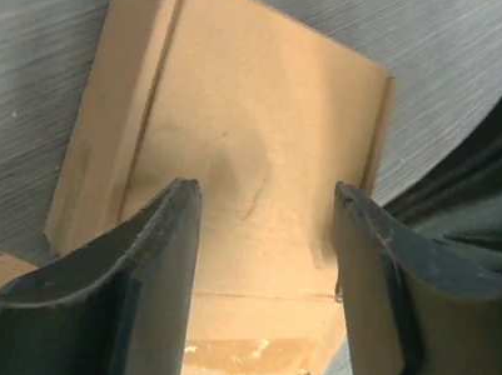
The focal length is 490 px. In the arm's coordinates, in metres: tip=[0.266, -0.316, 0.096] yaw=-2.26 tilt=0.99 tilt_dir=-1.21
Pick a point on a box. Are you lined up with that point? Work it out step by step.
Box: pixel (213, 90)
Going straight down, the gripper lands at: (224, 181)
Offset right in the picture ≈ -0.005 m
Offset up in the picture ≈ 0.031 m
Picture right, in the arm's axes = (cos(yaw), sin(yaw)) = (cos(-2.26), sin(-2.26)) = (-0.636, -0.772)
Picture up, in the arm's axes = (-sin(yaw), cos(yaw)) = (0.772, -0.636)
Move = offset right × picture right + offset up × picture up = -0.005 × (-0.636, -0.772) + 0.031 × (0.772, -0.636) = (0.027, -0.016) m
Goal = tip + move = (0.266, -0.316) + (0.027, -0.016) = (0.293, -0.332) m
Length of the move = √(0.027² + (-0.016)²) = 0.031 m
Lined up (within 0.02 m)? 0.031 ≥ 0.02, so no
